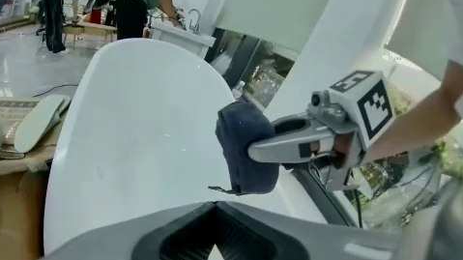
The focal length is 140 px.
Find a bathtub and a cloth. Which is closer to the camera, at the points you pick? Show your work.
Bathtub: pixel (130, 150), depth ≈ 76.2 cm
Cloth: pixel (242, 143), depth ≈ 18.0 cm
Comparison: 18.0 < 76.2
Closer: cloth
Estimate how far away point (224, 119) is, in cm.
18.6
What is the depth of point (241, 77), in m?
1.27
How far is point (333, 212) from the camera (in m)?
0.51
